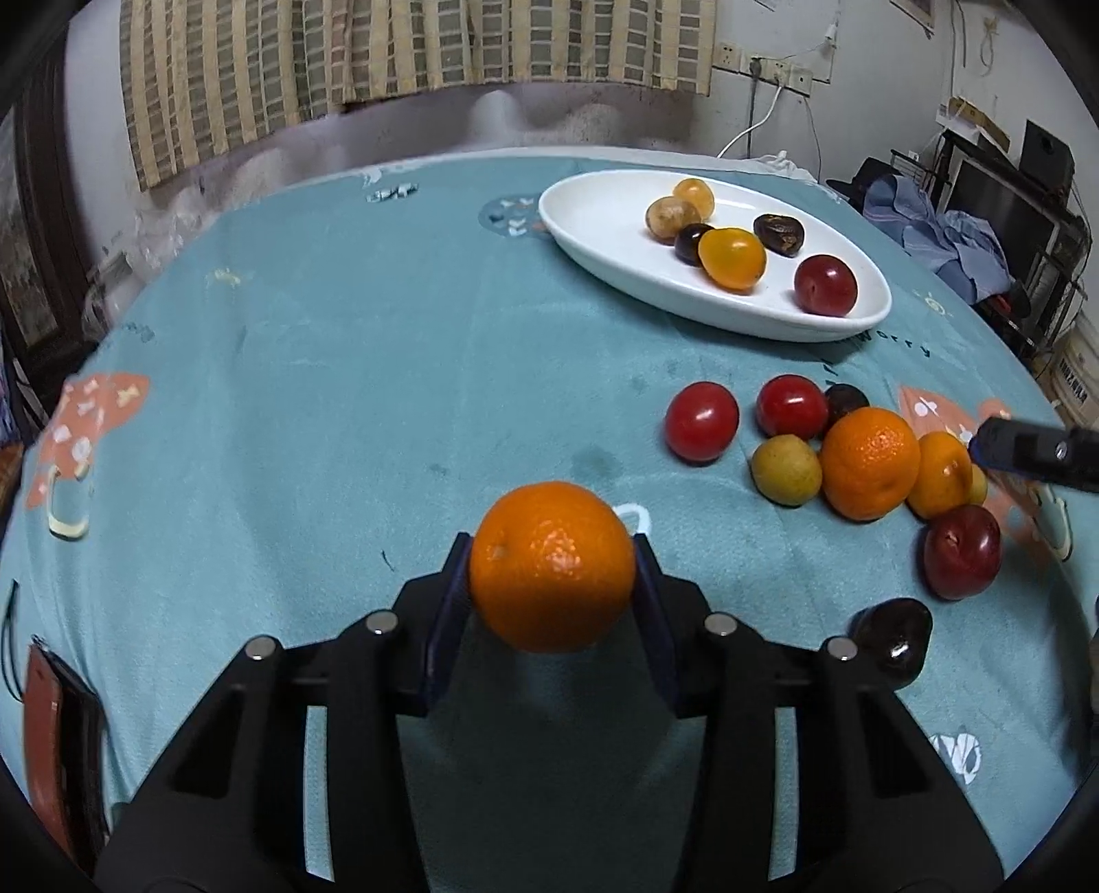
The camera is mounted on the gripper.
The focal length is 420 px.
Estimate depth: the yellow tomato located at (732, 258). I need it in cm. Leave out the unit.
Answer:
21.3
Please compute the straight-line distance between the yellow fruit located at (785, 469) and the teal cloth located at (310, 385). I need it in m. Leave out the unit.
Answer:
0.207
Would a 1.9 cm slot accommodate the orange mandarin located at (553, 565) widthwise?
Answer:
no
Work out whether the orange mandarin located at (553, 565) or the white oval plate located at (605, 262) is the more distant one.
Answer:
white oval plate
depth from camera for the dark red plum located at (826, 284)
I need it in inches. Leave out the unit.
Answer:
7.7
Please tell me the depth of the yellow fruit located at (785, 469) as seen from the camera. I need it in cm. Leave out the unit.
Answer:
13.3
